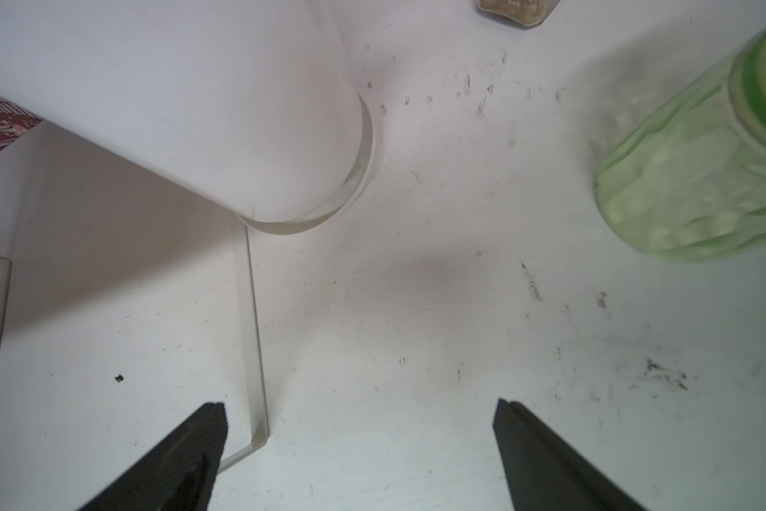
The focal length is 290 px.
Prompt: Which side of the frame, left or right, would you cut away to lose the white cup at (x=213, y=111) while keeping the green jar at (x=677, y=177)?
Response: left

Prompt: A gripper heading camera-left to come level with the white cup at (x=213, y=111) halts here. Which error is this, overshot or stopped short?
Response: stopped short

